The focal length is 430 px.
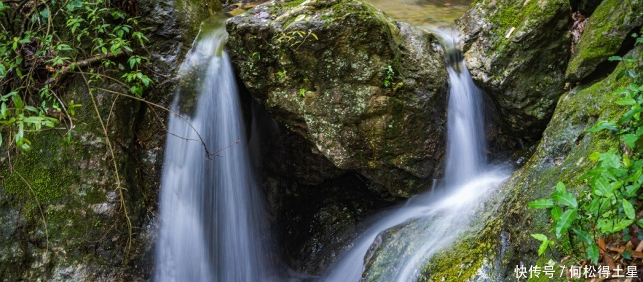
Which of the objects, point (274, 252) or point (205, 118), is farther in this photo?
point (274, 252)

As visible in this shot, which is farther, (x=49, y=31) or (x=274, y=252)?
(x=274, y=252)

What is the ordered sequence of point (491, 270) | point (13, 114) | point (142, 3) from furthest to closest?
point (142, 3), point (13, 114), point (491, 270)

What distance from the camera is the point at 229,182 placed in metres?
4.68

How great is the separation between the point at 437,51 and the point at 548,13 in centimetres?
110

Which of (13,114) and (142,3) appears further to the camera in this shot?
(142,3)

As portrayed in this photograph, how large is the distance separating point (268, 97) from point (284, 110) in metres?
0.21

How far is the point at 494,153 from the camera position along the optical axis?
4.75 m

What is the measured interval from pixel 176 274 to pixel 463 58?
381 cm

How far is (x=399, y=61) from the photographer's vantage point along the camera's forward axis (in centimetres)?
428

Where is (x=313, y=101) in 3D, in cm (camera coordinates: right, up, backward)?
(-8, 40, -430)

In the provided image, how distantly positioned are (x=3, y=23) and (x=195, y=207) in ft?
8.69

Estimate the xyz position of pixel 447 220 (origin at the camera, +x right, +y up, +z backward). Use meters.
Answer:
(1.17, -0.74, -4.00)

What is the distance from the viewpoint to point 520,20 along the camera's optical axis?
4332 mm

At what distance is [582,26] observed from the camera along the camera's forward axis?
4.23 m

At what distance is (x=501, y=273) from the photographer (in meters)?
2.85

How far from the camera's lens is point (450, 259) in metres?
3.29

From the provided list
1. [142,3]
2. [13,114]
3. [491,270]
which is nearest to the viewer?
[491,270]

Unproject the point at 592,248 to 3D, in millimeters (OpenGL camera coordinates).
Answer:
(1179, -469, -1858)

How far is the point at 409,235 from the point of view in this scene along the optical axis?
400 centimetres

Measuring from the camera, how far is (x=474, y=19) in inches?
184

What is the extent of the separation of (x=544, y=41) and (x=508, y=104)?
0.70 metres

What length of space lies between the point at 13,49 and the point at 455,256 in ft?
14.1
